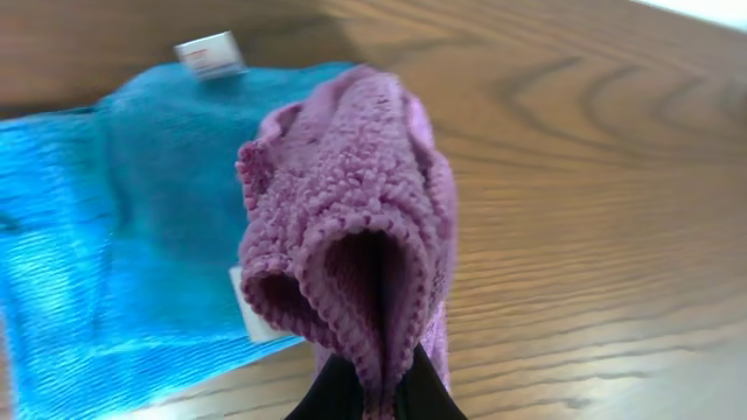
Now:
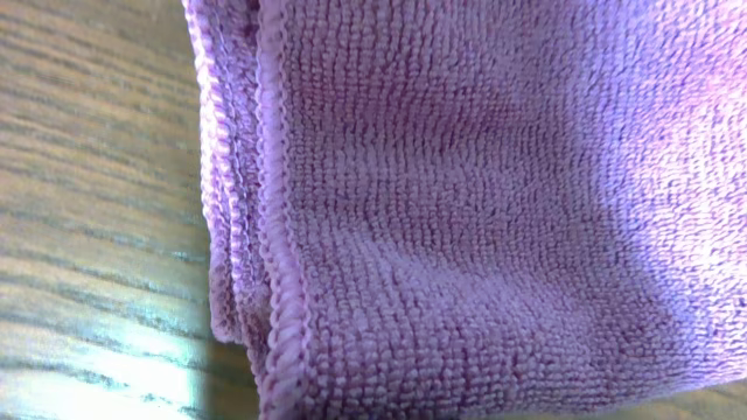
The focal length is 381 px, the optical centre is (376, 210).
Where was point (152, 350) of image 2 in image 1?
out of view
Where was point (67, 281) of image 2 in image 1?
out of view
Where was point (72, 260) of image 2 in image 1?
out of view
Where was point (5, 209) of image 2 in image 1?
out of view
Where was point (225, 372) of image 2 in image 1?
out of view
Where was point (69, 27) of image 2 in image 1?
out of view
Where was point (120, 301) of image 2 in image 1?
out of view
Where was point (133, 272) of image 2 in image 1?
out of view
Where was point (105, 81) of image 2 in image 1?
out of view
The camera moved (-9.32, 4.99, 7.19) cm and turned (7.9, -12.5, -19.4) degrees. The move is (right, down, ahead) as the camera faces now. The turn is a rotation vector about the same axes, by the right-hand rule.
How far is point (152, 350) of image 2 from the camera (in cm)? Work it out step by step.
Same point in image 1: out of view, so can't triangulate
Depth by eye: about 10.0 cm
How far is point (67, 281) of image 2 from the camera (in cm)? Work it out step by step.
Same point in image 1: out of view, so can't triangulate
Depth by eye: about 9.7 cm
